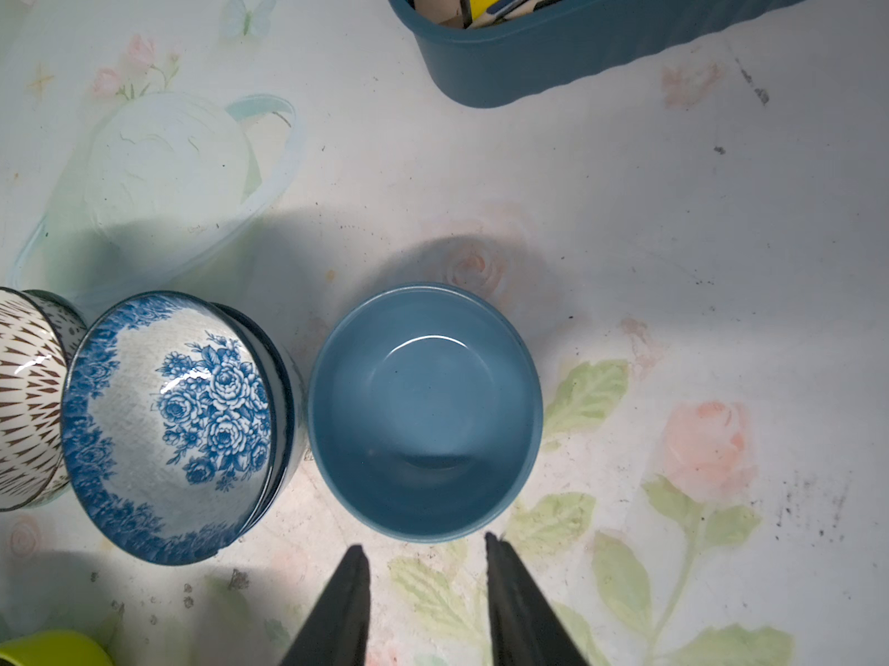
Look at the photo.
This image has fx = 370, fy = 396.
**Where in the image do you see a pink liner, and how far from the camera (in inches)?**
No pink liner in this image

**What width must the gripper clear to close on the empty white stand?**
Not in this picture

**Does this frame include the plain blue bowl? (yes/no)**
Yes

